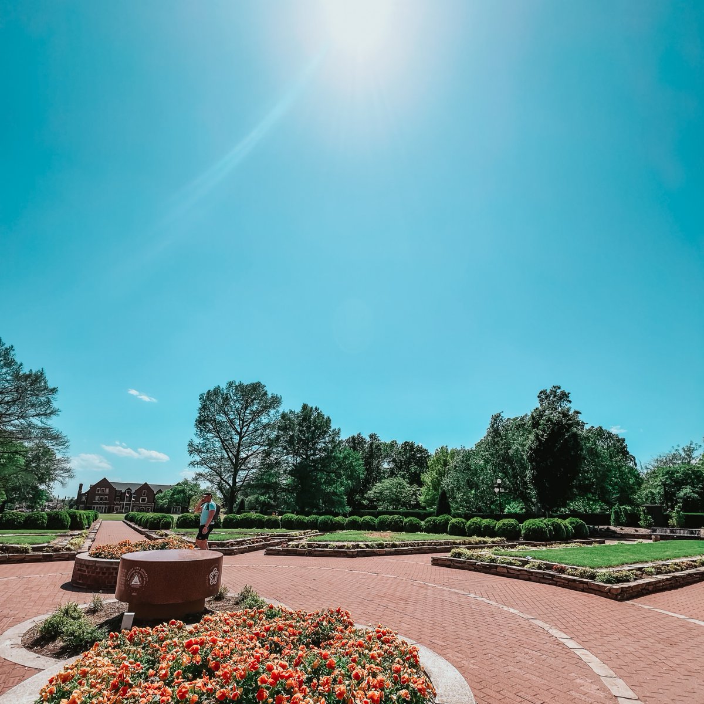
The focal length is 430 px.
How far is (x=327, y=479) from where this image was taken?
1603 inches

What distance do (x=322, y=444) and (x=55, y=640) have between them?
38722 millimetres

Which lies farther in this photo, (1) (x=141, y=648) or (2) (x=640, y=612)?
(2) (x=640, y=612)

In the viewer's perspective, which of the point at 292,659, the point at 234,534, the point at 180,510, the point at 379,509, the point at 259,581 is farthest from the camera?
the point at 180,510

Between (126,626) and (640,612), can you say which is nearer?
(126,626)

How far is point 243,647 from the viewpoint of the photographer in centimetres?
393

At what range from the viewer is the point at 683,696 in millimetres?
4285

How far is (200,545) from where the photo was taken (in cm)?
909

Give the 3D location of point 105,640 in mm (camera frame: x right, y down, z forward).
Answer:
(-2679, 3145, 4688)

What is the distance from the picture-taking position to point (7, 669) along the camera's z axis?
433 centimetres

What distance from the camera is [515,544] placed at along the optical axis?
58.5 feet

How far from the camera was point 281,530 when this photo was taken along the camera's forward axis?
2483 centimetres

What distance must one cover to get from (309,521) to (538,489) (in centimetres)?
1603

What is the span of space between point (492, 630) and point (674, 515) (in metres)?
36.7

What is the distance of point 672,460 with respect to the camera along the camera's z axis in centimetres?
5881

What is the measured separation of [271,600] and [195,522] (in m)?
19.7

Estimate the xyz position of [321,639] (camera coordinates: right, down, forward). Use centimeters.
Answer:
(-32, 309, 463)

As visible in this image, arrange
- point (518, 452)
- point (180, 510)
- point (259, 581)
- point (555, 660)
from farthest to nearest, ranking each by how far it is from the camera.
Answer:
point (180, 510) → point (518, 452) → point (259, 581) → point (555, 660)

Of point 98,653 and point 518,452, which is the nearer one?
point 98,653

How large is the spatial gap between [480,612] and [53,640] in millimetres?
6193

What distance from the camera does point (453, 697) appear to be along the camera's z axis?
12.0 ft

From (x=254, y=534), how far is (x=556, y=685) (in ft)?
61.0

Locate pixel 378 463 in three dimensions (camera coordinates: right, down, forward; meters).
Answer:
(3.90, 16.33, 62.91)
